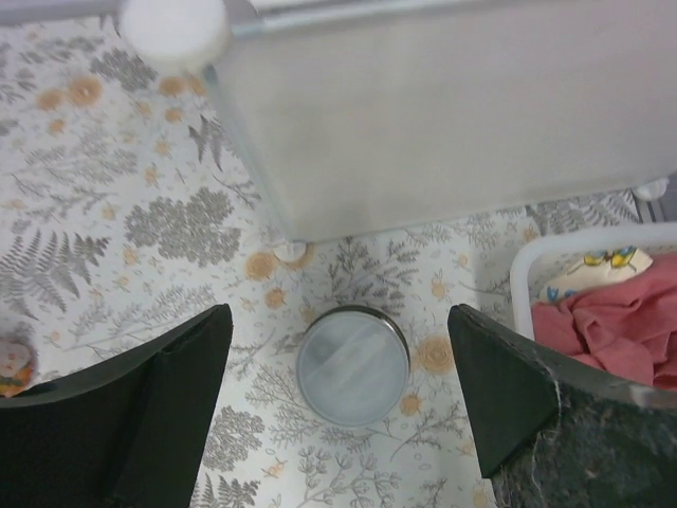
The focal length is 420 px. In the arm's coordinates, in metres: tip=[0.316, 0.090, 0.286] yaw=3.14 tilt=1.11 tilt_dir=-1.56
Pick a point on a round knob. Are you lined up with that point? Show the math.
Round knob: at (177, 36)
Spot straight below the gripper: (346, 330)
Error right in the image ≈ -0.054 m
Error up in the image ≈ 0.089 m
Image right, in the arm's axes = (cos(yaw), sin(yaw)) = (cos(3.14), sin(3.14)) = (-1.000, 0.002)
Image up, in the arm's axes = (-sin(yaw), cos(yaw)) = (-0.002, -1.000)
Move = error right * image right + error up * image up = -0.054 * (-1.000, 0.002) + 0.089 * (-0.002, -1.000) = (0.054, -0.089) m
New position = tip + move = (0.316, 0.090) + (0.054, -0.089) = (0.370, 0.001) m
Distance to move = sqrt(0.054^2 + (-0.089)^2) = 0.104 m
Lined up (within 0.02 m)? 0.104 >= 0.02, so no
